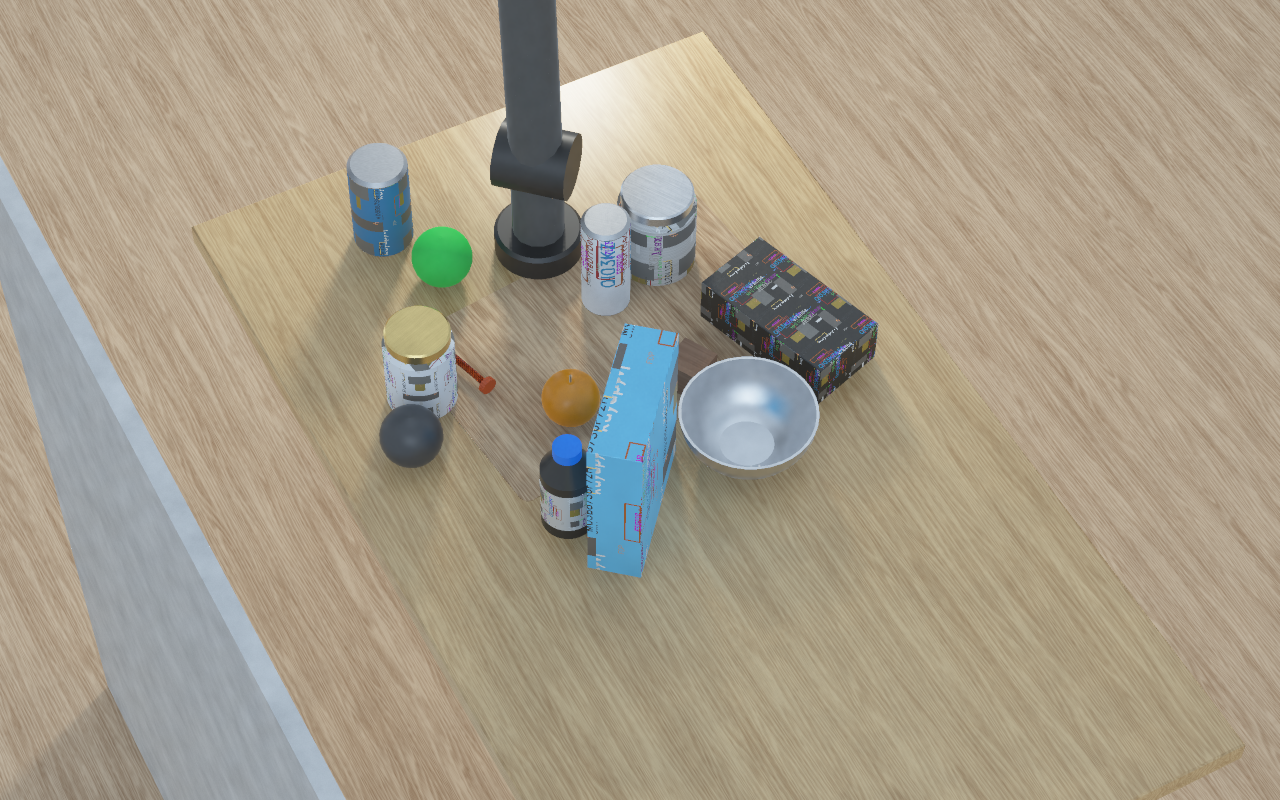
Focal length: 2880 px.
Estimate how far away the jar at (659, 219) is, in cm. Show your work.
Actual size ≈ 13.2 cm
Opposite edges: (650, 165), (671, 283)
Apparent size = √((671 - 650)² + (283 - 165)²) = 120 px
Distance = focal length × actual size / apparent size = 2880 × 13.2 / 120 = 316.8 cm
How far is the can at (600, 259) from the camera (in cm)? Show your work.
Actual size ≈ 5.2 cm
Opposite edges: (581, 259), (630, 259)
Apparent size = 630 - 581 = 49 px
Distance = focal length × actual size / apparent size = 2880 × 5.2 / 49 = 305.6 cm
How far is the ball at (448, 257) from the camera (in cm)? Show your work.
Actual size ≈ 6.6 cm
Opposite edges: (411, 257), (472, 257)
Apparent size = 472 - 411 = 61 px
Distance = focal length × actual size / apparent size = 2880 × 6.6 / 61 = 311.6 cm
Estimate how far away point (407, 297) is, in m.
3.15
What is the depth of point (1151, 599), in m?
3.90
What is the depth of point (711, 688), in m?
2.85
